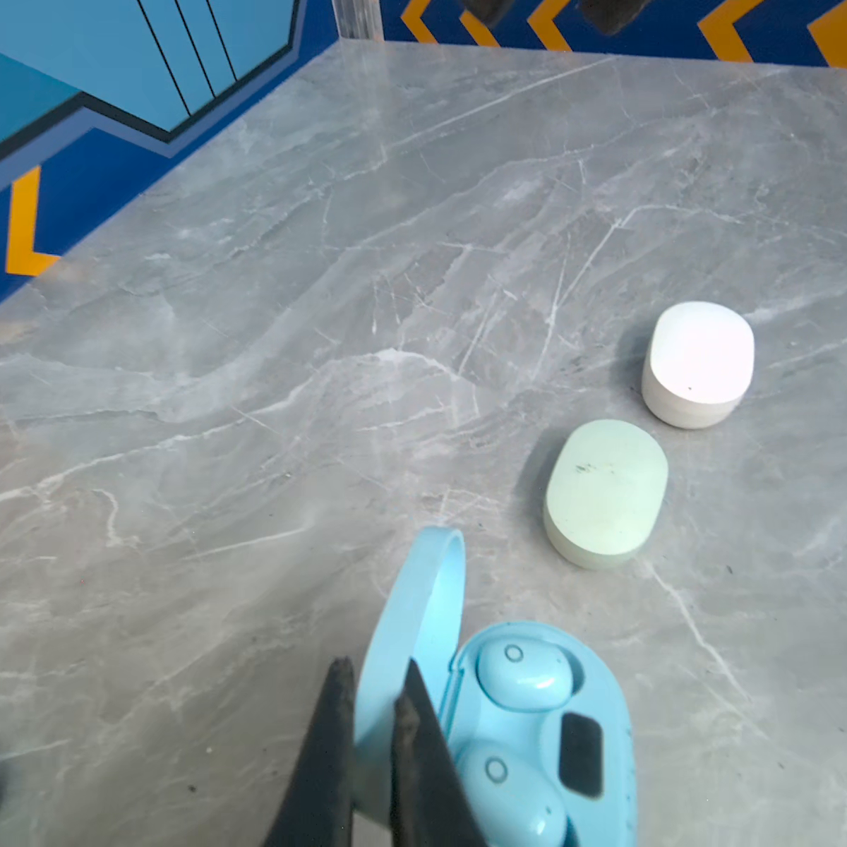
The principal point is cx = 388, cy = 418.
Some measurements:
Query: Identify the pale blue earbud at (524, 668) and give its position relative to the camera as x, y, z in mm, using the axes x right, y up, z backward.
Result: (35, -55, -109)
